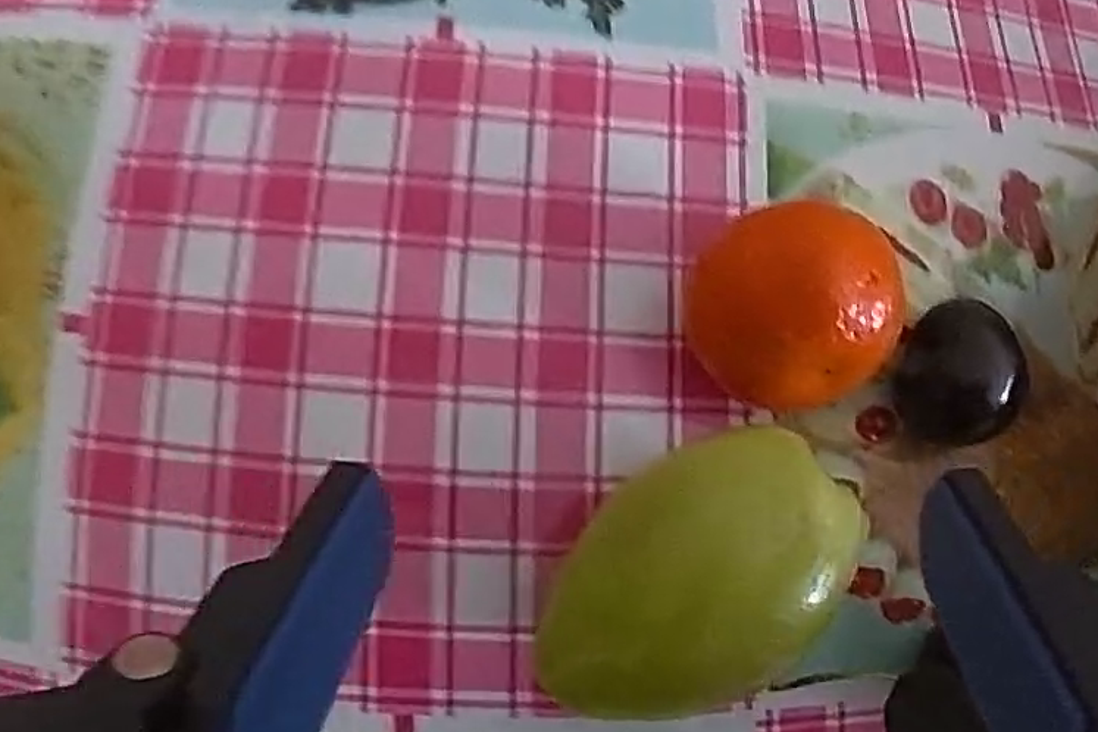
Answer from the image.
Q: Let's figure out how wide the orange at x=798, y=290 is.
[A] 12.3 cm [B] 3.5 cm [C] 6.6 cm
A: B
Q: Give me the range from the camera to the small dark fruit at x=963, y=377.
[A] 9.2 cm [B] 15.5 cm
A: B
Q: What depth does the camera see the green fruit at x=718, y=562 at?
[A] 40.0 cm [B] 17.9 cm [C] 12.0 cm [D] 26.8 cm
A: C
Q: Say how far the green fruit at x=718, y=562 is from the small dark fruit at x=963, y=377.
[A] 3.8 cm [B] 6.2 cm
A: B
